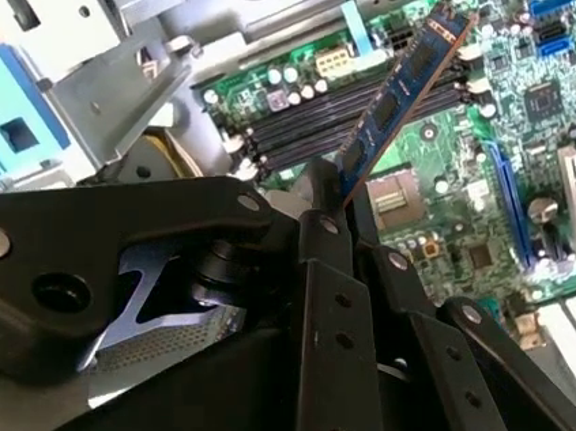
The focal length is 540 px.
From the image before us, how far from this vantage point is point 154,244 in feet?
0.298

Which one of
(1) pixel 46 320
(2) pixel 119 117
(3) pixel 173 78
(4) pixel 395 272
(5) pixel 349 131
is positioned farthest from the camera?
(5) pixel 349 131

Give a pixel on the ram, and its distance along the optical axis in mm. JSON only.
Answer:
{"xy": [407, 93], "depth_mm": 133}

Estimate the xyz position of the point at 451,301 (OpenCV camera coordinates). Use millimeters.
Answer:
(36, 19, 118)

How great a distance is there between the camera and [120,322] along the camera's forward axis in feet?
0.303

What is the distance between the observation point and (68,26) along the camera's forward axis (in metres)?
0.176

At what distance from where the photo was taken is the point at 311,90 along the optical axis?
31.7 cm

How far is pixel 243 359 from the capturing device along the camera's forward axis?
0.079 m

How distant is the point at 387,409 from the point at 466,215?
307mm

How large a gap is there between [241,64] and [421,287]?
24.6 centimetres

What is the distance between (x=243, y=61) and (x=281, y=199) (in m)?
0.219

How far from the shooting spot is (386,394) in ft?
0.276

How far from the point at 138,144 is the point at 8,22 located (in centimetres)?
18.7

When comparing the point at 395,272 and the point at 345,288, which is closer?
the point at 345,288

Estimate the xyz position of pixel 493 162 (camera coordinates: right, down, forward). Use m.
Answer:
(0.133, -0.034, 0.343)

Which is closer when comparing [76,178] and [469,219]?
[76,178]

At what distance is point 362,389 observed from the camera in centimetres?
7.3

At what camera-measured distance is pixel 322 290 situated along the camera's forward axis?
0.296 feet
